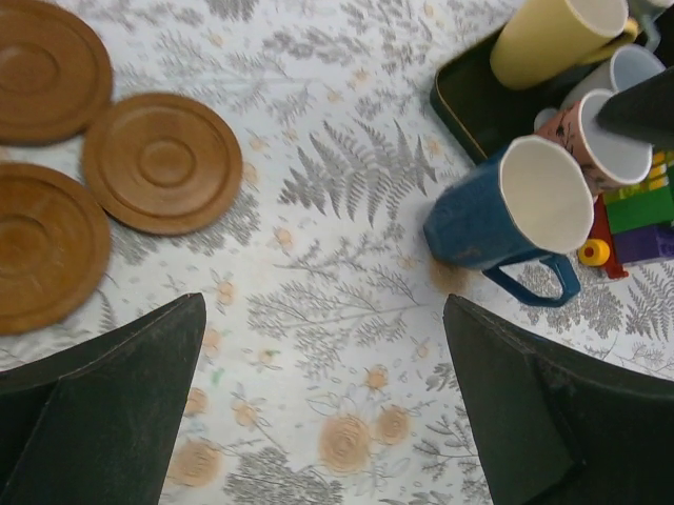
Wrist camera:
Measured left/right from the fingertips, the blue cup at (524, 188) sits 14.3 cm to the right.
The straight-line distance between the gripper tips and the reddish-brown coaster at (162, 162) is 20.9 cm.
The fingertips would draw level with the blue cup after a forward move of 14.8 cm.
The off-center distance of the yellow wheel from the gripper centerline is 26.9 cm to the right.
